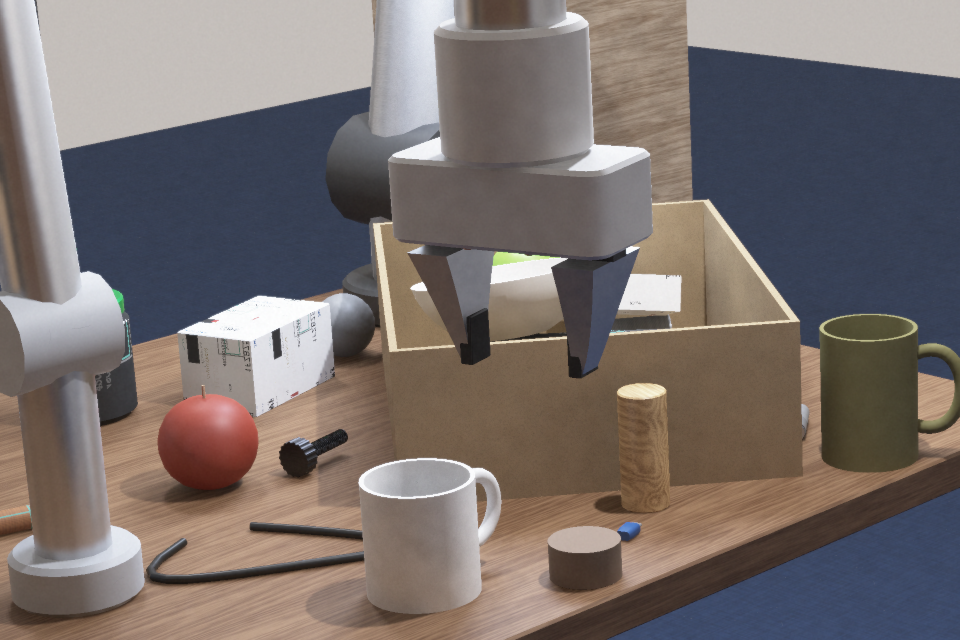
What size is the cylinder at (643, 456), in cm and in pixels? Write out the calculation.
Real size ≈ 9.3 cm
Edges: (641, 383), (645, 512)
Size in the image = sqrt((645 - 641)^2 + (512 - 383)^2) = 129 px
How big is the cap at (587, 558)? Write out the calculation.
Real size ≈ 4.9 cm
Edges: (548, 558), (621, 558)
Size in the image = 621 - 548 = 73 px
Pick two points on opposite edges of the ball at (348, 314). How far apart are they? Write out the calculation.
Real size ≈ 5.4 cm
Edges: (344, 293), (357, 352)
Size in the image = sqrt((357 - 344)^2 + (352 - 293)^2) = 60 px
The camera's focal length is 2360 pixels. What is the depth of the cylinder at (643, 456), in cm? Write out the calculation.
Distance = focal length * real size / size in the image = 2360 * 9.3 / 129 = 170.1 cm
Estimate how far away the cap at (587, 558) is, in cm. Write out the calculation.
Distance = focal length * real size / size in the image = 2360 * 4.9 / 73 = 158.4 cm
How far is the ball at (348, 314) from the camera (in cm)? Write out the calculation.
Distance = focal length * real size / size in the image = 2360 * 5.4 / 60 = 212.4 cm
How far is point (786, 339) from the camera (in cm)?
172.2
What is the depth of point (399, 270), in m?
2.093
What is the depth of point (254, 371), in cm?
195.0
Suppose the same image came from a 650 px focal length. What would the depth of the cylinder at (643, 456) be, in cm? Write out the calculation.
Distance = focal length * real size / size in the image = 650 * 9.3 / 129 = 46.9 cm
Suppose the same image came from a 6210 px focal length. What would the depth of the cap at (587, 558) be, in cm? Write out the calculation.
Distance = focal length * real size / size in the image = 6210 * 4.9 / 73 = 416.8 cm
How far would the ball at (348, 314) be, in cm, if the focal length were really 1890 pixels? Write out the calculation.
Distance = focal length * real size / size in the image = 1890 * 5.4 / 60 = 170.1 cm
